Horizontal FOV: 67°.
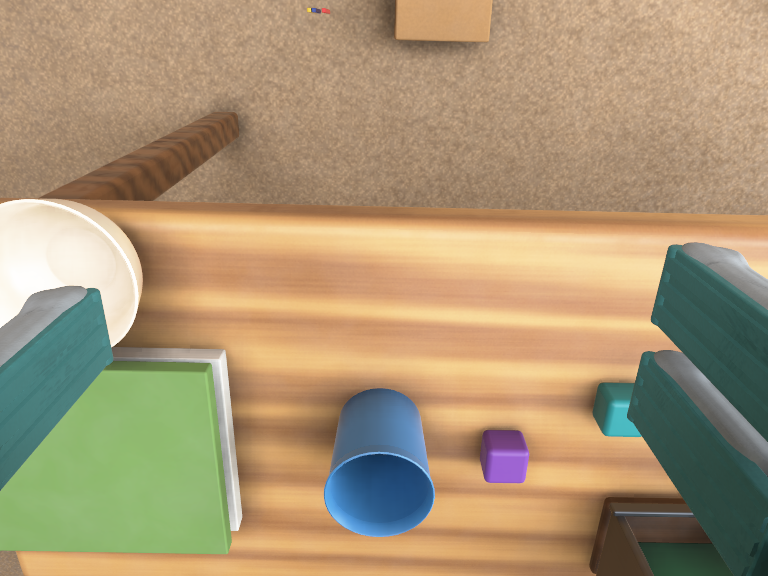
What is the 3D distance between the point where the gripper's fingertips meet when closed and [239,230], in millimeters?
316

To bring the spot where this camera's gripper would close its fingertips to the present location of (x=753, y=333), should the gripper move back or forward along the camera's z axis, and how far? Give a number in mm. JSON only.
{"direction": "back", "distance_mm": 37}

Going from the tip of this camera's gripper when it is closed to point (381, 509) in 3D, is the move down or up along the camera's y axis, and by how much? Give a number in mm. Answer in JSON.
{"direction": "down", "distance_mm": 164}

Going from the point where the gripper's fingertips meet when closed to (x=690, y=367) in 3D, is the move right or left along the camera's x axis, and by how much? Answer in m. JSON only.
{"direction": "right", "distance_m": 0.067}

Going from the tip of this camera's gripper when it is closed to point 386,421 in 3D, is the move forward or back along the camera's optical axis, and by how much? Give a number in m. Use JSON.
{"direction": "forward", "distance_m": 0.306}

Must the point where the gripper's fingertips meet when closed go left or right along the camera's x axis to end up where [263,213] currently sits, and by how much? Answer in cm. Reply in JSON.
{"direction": "left", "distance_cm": 8.8}

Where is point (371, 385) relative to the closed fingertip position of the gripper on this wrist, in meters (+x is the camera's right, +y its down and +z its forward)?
(-0.009, 0.071, 0.348)

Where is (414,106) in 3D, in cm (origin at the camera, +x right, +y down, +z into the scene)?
(5.8, -34.8, 110.8)

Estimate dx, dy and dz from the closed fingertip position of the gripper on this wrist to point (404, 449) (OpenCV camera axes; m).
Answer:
(0.016, 0.106, 0.282)

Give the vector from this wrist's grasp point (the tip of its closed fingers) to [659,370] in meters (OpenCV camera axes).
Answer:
(0.061, 0.009, -0.005)

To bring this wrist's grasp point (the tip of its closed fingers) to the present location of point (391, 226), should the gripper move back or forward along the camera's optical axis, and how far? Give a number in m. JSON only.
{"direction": "forward", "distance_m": 0.295}

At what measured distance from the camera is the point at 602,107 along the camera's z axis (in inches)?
43.65

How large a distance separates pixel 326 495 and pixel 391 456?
9.7cm

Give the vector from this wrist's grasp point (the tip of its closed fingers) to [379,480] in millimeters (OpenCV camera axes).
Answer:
(-2, 150, 348)

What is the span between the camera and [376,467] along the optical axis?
1.612 feet

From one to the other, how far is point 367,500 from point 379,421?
0.072 meters

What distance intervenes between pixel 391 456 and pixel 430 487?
88 millimetres

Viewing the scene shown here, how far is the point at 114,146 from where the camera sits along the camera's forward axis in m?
1.139

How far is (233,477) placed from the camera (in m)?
0.498

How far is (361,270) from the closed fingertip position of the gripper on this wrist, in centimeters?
30.7
